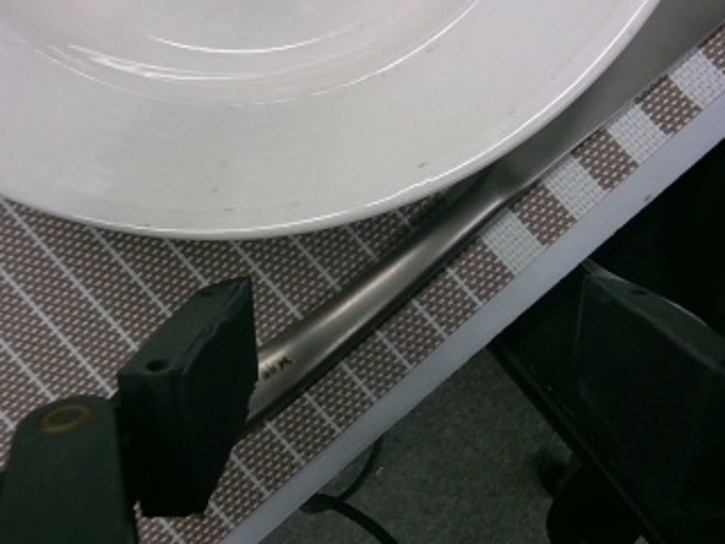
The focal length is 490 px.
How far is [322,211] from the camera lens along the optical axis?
0.102 m

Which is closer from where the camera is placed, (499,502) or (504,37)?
(504,37)

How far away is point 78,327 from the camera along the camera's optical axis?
0.137 meters

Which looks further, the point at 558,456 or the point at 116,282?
the point at 558,456

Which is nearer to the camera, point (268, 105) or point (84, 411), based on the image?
point (84, 411)

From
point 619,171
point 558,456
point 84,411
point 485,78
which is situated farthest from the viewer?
point 558,456

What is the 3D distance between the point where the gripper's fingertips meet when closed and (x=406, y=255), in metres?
0.023

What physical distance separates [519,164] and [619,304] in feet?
0.201

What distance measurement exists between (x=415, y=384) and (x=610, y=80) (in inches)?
3.97

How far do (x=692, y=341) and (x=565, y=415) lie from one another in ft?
0.654

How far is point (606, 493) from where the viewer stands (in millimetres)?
258

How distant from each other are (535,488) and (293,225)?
0.791 metres

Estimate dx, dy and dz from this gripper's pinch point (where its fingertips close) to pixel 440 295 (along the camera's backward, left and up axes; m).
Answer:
(-0.022, -0.009, 0.001)

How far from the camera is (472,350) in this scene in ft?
0.444

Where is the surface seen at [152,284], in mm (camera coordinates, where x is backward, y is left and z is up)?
(-138, 58, -3)

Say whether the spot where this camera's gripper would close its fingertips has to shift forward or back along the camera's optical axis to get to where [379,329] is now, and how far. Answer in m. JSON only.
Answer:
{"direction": "forward", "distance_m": 0.022}

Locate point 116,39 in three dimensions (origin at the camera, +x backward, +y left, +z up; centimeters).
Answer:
(-12.2, 6.1, 5.7)

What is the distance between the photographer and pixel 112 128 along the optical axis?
10.8 centimetres

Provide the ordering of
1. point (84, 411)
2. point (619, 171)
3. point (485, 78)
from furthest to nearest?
point (619, 171) → point (485, 78) → point (84, 411)

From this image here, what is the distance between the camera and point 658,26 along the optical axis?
0.442 feet

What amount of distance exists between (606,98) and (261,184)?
0.326 feet

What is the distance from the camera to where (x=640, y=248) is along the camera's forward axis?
226 mm

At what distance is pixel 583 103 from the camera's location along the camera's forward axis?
0.443 ft

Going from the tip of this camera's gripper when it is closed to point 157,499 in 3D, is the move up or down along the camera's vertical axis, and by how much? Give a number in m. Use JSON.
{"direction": "down", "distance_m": 0.025}

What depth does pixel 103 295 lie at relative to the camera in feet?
0.451

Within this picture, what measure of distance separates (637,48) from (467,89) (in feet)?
0.215

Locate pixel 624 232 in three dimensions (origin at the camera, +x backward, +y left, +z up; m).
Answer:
(-0.227, -0.123, 0.019)
